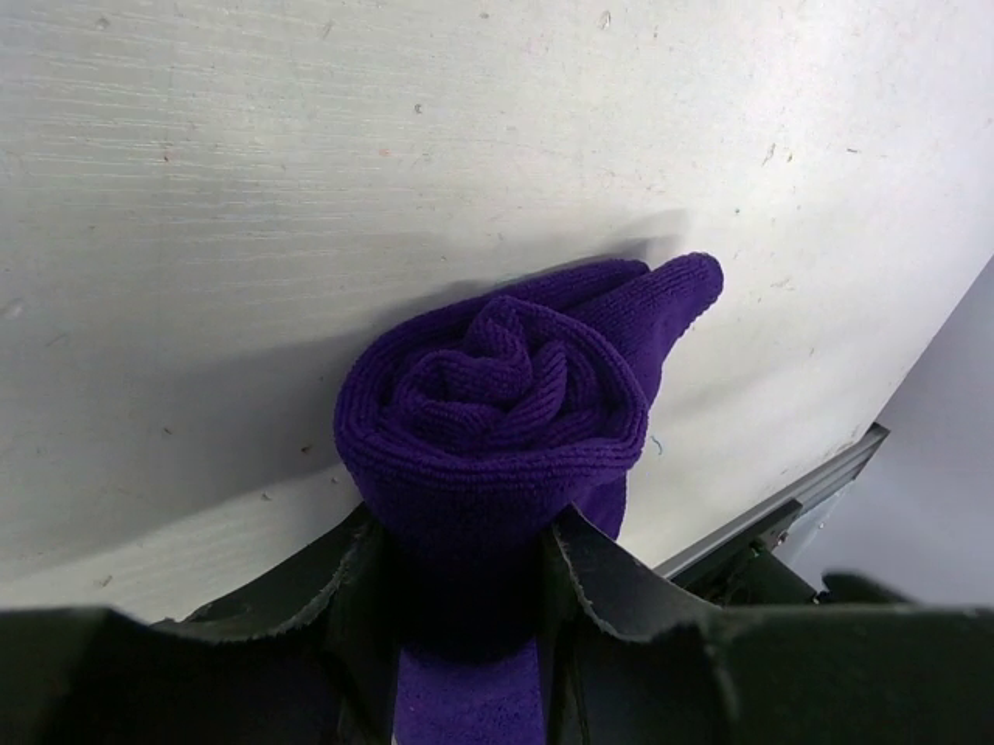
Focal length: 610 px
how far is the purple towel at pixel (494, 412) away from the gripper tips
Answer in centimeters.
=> The separation between the fingertips and the purple towel at pixel (494, 412) measures 3.4 centimeters.
